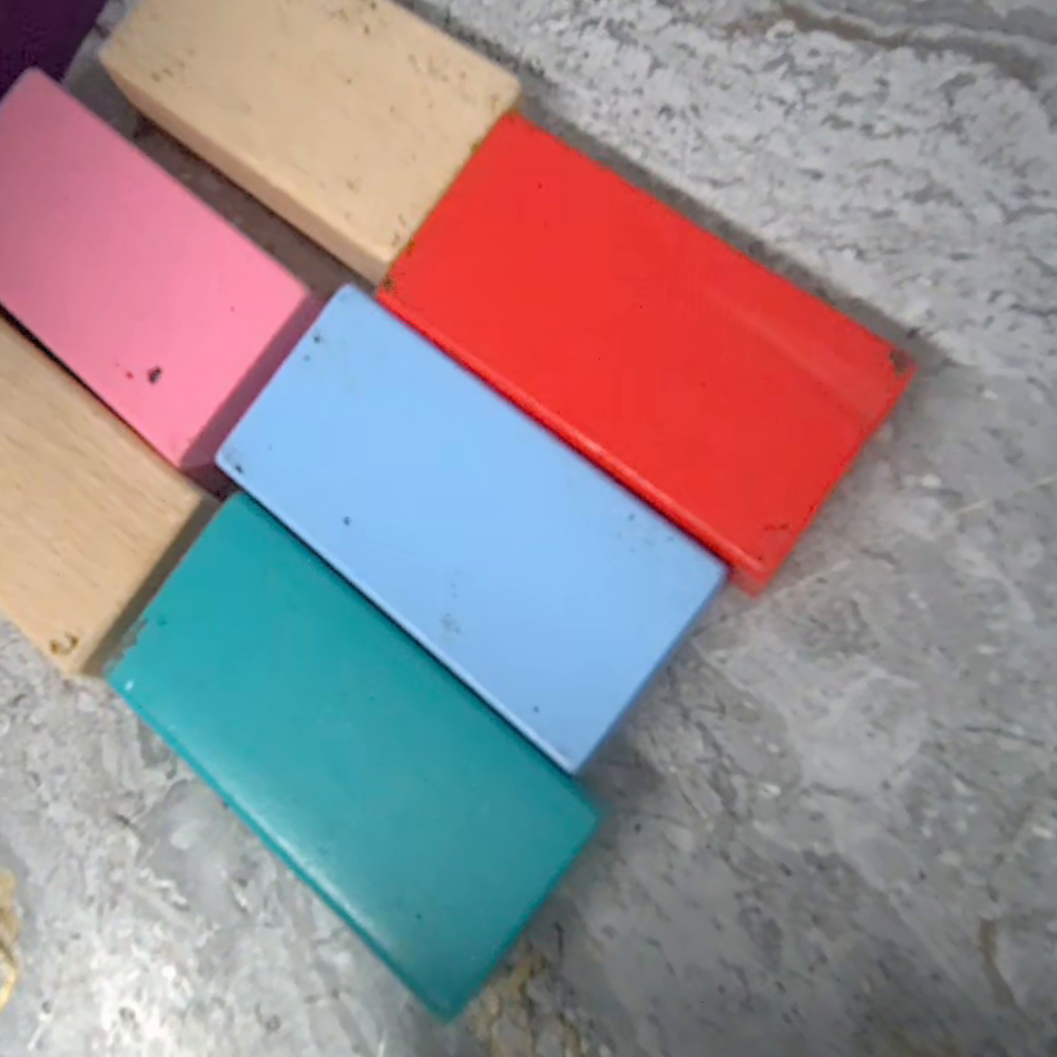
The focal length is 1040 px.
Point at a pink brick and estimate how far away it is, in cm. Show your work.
Pixel: (141, 286)
Opposite edges: (51, 351), (184, 189)
Size in pixels = sqrt((184 - 51)^2 + (351 - 189)^2) = 210 px
Actual size ≈ 2.8 cm
Distance = focal length * actual size / size in pixels = 1040 * 2.8 / 210 = 13.9 cm
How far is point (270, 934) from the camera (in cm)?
13.6
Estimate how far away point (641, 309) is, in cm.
12.7
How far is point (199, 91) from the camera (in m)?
0.15
